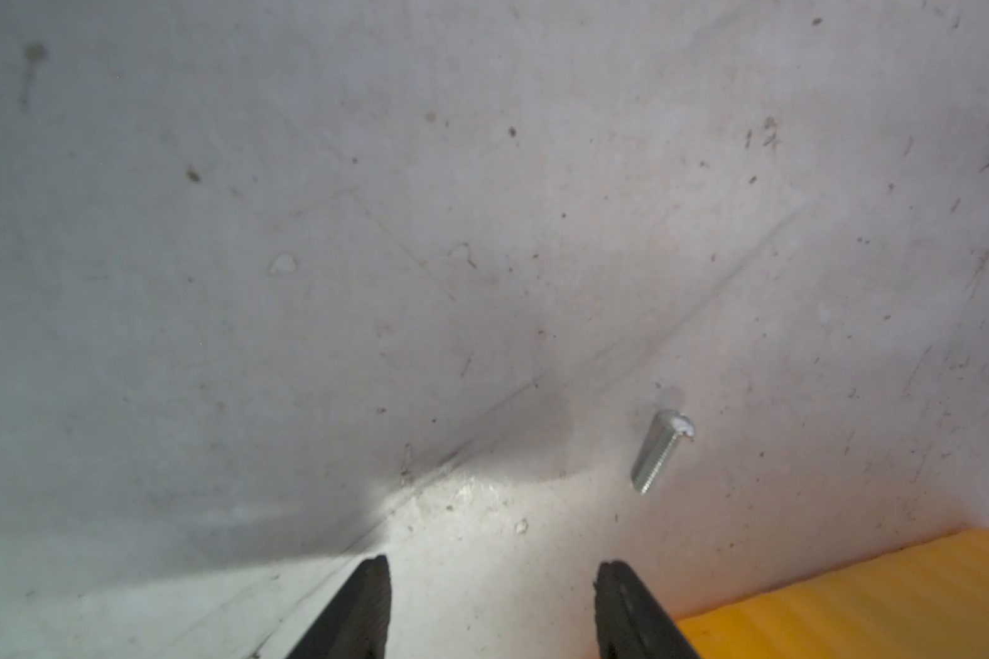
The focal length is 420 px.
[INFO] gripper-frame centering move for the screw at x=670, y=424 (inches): right by 1.8; up by 0.8
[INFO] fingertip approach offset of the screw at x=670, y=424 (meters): 0.028
